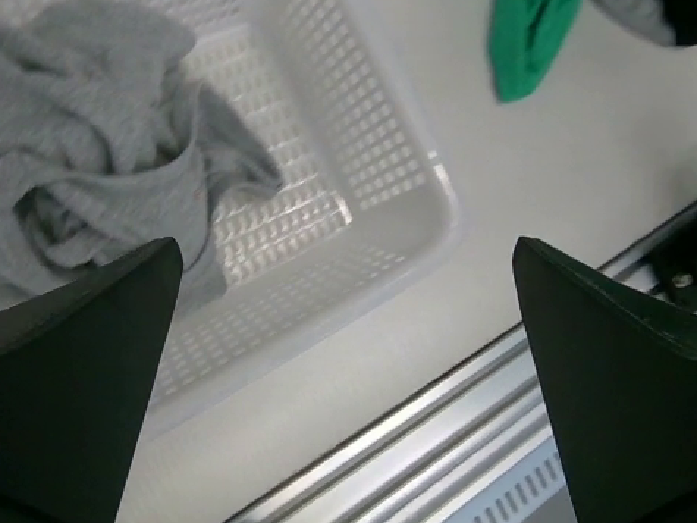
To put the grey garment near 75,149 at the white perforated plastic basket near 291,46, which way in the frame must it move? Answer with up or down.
up

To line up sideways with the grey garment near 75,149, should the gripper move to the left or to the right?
left

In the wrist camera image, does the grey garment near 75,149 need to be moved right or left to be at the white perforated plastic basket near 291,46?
right

